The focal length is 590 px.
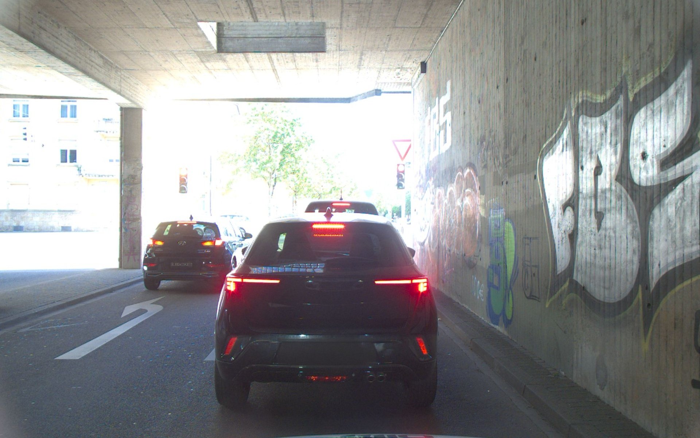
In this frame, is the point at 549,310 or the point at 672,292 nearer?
the point at 672,292

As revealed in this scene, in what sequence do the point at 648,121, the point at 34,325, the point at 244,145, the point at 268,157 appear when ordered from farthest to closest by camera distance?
the point at 244,145, the point at 268,157, the point at 34,325, the point at 648,121

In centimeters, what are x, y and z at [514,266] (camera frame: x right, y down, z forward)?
(195, 60, 725)

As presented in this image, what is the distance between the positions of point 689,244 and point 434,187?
9.09 metres

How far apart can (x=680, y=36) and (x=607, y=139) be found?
1103 mm

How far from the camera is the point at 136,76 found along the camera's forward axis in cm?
1435

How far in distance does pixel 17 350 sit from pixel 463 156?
695 centimetres

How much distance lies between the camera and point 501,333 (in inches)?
294

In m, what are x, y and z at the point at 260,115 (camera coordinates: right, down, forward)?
(-8.72, -8.69, 54.05)

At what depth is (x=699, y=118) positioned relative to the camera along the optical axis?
11.7 feet

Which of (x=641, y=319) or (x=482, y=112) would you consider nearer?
(x=641, y=319)

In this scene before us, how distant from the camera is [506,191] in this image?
749 centimetres

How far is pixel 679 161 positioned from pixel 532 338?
3.15 metres

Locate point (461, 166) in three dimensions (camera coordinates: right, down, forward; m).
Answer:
(1.81, -0.80, 10.05)

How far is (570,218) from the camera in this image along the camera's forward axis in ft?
18.1

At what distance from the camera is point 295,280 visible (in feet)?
14.0

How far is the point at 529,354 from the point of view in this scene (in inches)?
247

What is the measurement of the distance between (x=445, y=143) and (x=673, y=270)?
7779 millimetres

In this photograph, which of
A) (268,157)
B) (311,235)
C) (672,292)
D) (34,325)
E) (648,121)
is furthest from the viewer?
(268,157)

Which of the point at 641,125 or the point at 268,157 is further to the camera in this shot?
the point at 268,157

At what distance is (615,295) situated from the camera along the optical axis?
4.60m

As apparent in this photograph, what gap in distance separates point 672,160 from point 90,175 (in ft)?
161

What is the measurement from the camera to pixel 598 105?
16.2 feet
